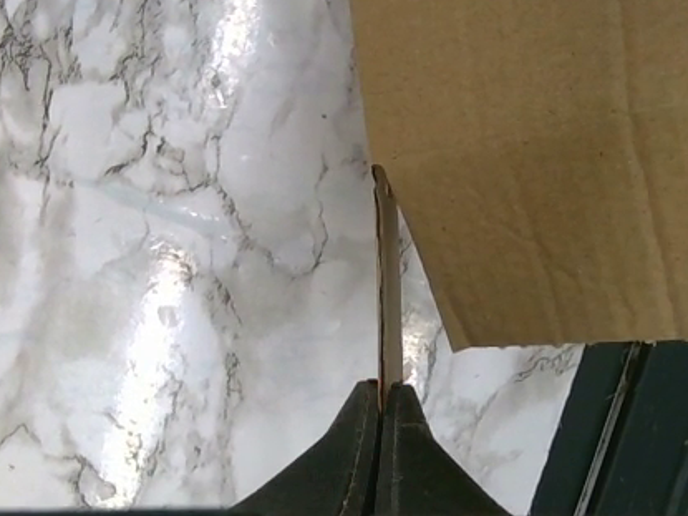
the paper box @ (542, 108) camera distance:
10.0 centimeters.
the surface at (668, 382) camera distance:
33.3 centimeters.
the surface at (635, 271) camera distance:
10.2 centimeters.
the surface at (67, 360) camera distance:
29.9 centimeters.
